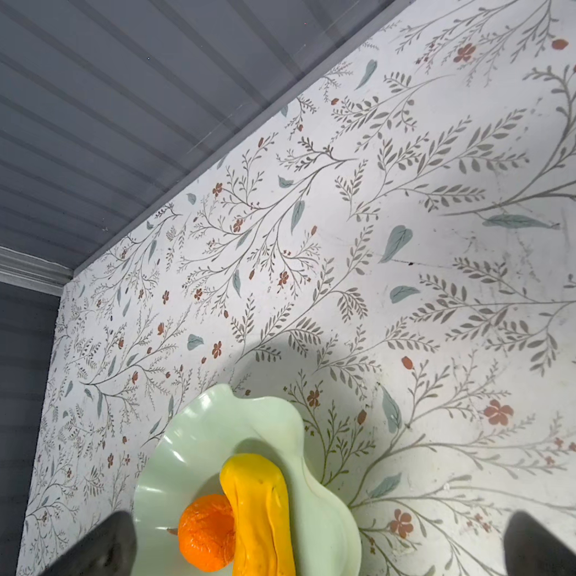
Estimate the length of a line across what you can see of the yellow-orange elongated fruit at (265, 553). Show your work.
Actual size ≈ 4.0 cm
Edge pixels: (234, 556), (293, 551)
Size in the image = √((293 − 234)² + (556 − 551)²) = 59 px
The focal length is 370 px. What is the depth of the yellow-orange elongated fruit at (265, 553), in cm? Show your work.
Depth = focal length × actual size ÷ size in the image = 370 × 4.0 ÷ 59 = 25.1 cm
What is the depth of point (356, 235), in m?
0.31
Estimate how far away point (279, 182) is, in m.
0.39
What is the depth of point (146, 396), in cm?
46.1
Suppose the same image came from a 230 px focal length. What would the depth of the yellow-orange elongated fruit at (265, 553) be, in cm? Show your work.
Depth = focal length × actual size ÷ size in the image = 230 × 4.0 ÷ 59 = 15.6 cm
